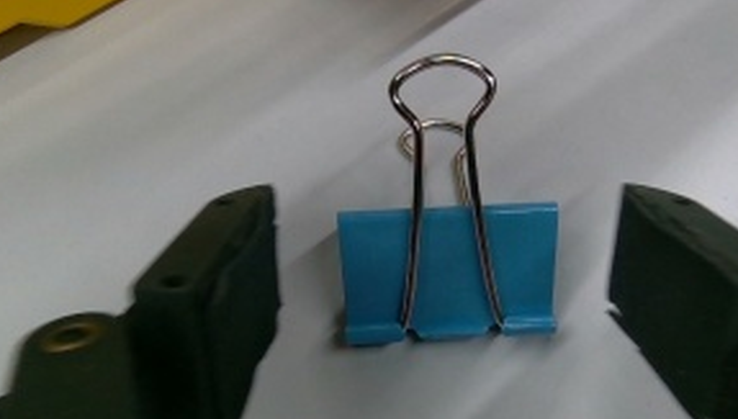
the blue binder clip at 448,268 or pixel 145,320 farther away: blue binder clip at 448,268
